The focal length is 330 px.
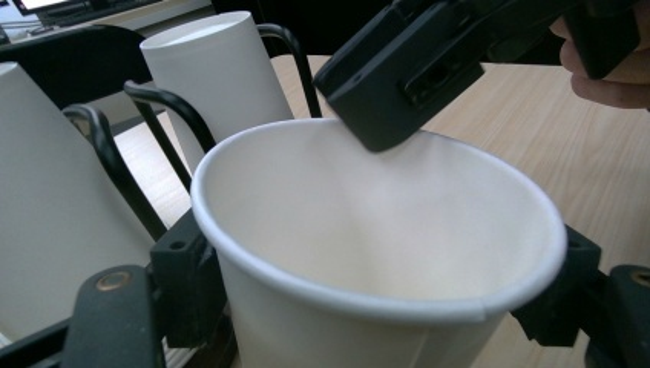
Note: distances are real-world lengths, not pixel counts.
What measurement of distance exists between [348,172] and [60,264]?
4.31 inches

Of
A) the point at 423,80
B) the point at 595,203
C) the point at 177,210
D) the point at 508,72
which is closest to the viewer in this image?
the point at 423,80

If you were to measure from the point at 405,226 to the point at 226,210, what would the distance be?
0.05m

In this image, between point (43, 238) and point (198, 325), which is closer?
point (198, 325)

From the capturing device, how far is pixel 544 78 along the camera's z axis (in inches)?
14.07

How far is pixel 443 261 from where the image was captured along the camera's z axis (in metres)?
0.09

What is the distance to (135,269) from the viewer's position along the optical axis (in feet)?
0.22

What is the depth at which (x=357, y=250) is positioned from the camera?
0.343 ft

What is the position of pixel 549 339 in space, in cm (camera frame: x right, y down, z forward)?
(4.9, 3.4, 7.3)

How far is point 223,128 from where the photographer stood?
15.9 centimetres

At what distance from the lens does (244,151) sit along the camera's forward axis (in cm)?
8.5

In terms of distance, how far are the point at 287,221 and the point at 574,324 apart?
0.237ft

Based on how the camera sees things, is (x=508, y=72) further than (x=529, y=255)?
Yes

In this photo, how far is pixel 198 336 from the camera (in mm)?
73

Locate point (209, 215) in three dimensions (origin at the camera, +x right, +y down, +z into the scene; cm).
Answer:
(-2.1, 0.6, 6.0)

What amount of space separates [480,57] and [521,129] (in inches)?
9.45

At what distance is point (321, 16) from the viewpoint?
1.29 metres

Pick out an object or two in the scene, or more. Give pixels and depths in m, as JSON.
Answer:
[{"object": "cup", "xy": [368, 230], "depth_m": 0.103}]
